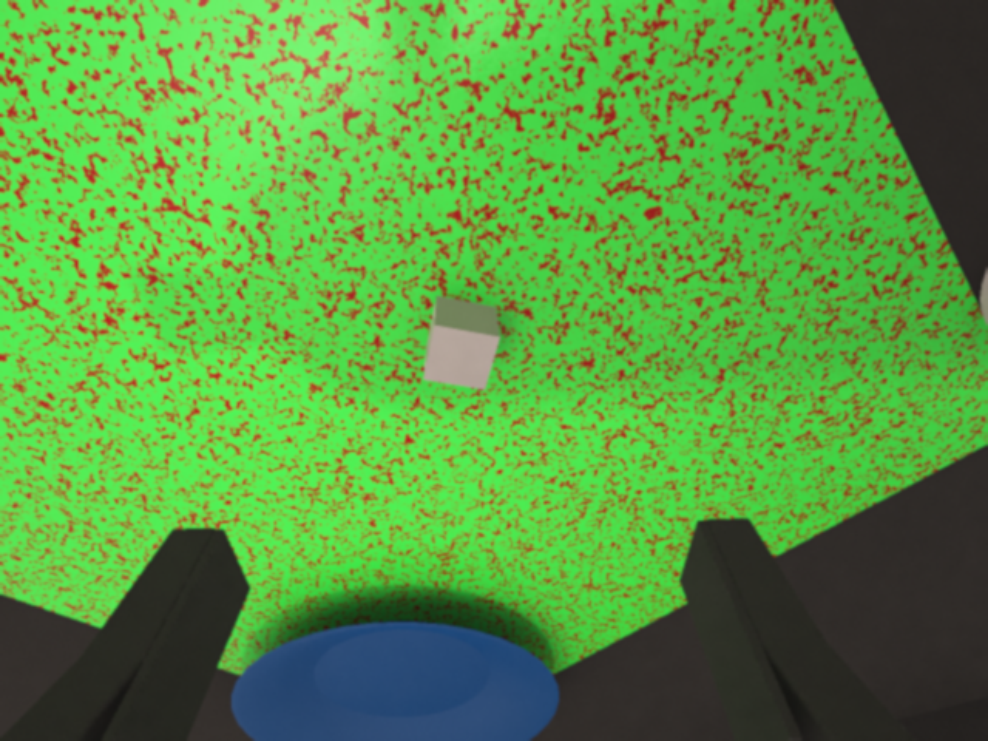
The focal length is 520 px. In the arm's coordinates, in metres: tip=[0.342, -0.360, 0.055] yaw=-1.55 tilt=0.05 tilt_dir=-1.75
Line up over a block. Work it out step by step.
Block: at (460, 343)
Spot straight below the gripper: (460, 347)
Gap right in the picture ≈ 0.000 m
Gap up in the picture ≈ 0.002 m
Picture right, in the arm's axes = (cos(yaw), sin(yaw)) = (cos(-1.55), sin(-1.55)) = (0.021, -1.000)
Picture up, in the arm's axes = (-sin(yaw), cos(yaw)) = (1.000, 0.021)
Move = gap right × picture right + gap up × picture up = 0.000 × (0.021, -1.000) + 0.002 × (1.000, 0.021) = (0.002, 0.000) m
Target = tip + move = (0.342, -0.360) + (0.002, 0.000) = (0.344, -0.360) m
Distance to move = √(0.002² + 0.000²) = 0.002 m
Lined up to begin with (within 0.02 m)? 0.002 < 0.02, so yes
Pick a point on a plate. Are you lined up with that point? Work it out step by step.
Plate: at (395, 687)
Spot straight below the gripper: (460, 347)
Gap right in the picture ≈ -0.059 m
Gap up in the picture ≈ -0.282 m
Picture right, in the arm's axes = (cos(yaw), sin(yaw)) = (cos(-1.55), sin(-1.55)) = (0.021, -1.000)
Picture up, in the arm's axes = (-sin(yaw), cos(yaw)) = (1.000, 0.021)
Move = gap right × picture right + gap up × picture up = -0.059 × (0.021, -1.000) + (-0.282) × (1.000, 0.021) = (-0.283, 0.053) m
Target = tip + move = (0.342, -0.360) + (-0.283, 0.053) = (0.059, -0.307) m
Distance to move = √((-0.283)² + 0.053²) = 0.288 m
Lined up (within 0.02 m)? 0.288 ≥ 0.02, so no
